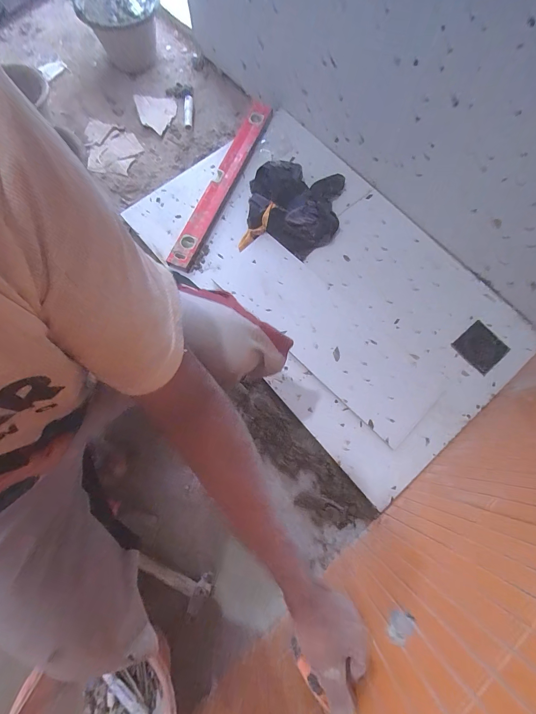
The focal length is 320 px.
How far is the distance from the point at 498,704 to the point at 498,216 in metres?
0.807

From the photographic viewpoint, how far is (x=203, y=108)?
113.3cm

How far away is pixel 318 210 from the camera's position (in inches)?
33.62

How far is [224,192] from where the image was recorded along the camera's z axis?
86.7cm

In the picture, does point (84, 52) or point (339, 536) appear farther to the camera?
point (84, 52)

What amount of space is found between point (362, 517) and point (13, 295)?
73.0 centimetres

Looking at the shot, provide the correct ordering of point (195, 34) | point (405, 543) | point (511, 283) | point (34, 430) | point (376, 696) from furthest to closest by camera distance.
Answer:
point (195, 34) → point (511, 283) → point (405, 543) → point (376, 696) → point (34, 430)

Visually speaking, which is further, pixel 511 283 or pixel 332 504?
pixel 511 283

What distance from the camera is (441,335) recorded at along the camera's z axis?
786 mm

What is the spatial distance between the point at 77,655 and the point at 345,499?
19.70 inches

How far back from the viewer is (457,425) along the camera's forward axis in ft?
2.385

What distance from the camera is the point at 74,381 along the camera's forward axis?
23.5 centimetres

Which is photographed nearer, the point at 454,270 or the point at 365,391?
the point at 365,391

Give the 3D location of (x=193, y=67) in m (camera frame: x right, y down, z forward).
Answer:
(-0.265, -1.037, 1.129)

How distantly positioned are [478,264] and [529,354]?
257mm

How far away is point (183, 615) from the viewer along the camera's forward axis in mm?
629

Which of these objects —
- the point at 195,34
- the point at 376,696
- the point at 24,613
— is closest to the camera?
the point at 376,696

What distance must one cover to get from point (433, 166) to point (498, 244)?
0.786 ft

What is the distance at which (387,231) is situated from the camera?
85.4cm

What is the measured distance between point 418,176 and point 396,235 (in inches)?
5.55

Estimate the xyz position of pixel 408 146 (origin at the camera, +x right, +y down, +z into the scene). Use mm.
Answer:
(331, -496, 744)

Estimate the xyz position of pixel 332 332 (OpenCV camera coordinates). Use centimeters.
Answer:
(16.0, -6.0, 78.3)

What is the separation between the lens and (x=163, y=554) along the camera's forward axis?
653mm
